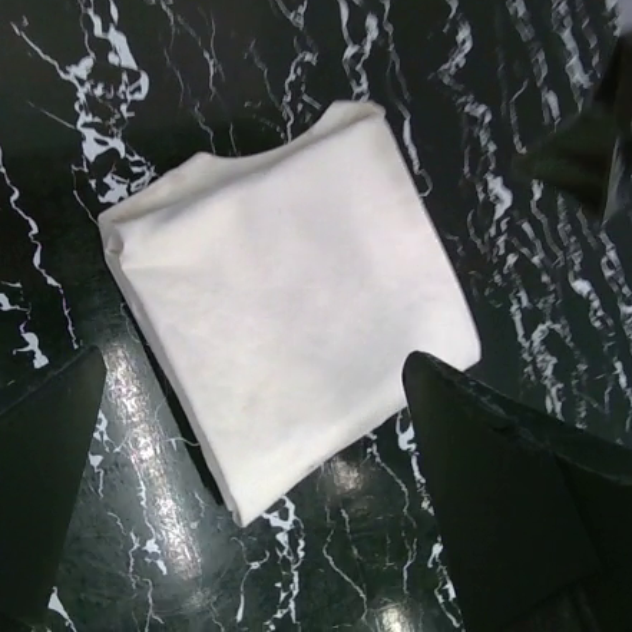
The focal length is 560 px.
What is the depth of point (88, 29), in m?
0.371
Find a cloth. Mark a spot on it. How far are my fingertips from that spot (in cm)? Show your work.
Where the fingertips would meet: at (252, 366), depth ≈ 14.9 cm
Cloth: at (284, 274), depth ≈ 38.6 cm
Ahead = object depth - fingertip depth = 38.6 - 14.9 = 23.7 cm
Right of the fingertips ≈ 1.9 cm
Down from the fingertips ≈ -3.2 cm
Straight-line distance = √(ahead² + right² + down²) = √(23.7² + 1.9² + (-3.2)²) = 24.0 cm
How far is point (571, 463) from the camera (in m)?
0.077
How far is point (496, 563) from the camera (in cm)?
9.4
